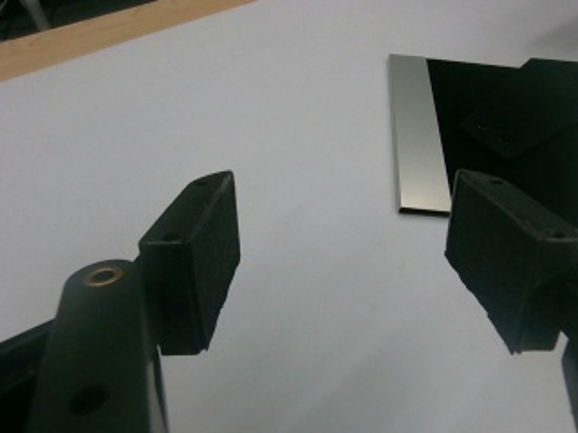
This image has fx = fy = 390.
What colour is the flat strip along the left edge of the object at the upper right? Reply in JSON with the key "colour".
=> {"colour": "silver"}
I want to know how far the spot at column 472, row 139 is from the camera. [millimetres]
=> 246 mm
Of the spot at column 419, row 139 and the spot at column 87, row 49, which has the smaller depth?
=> The spot at column 419, row 139
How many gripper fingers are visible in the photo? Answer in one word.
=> Two
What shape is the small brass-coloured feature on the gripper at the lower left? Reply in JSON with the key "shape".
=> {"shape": "ring"}
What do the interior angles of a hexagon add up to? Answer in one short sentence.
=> The interior angles of a hexagon add up to 720 degrees.
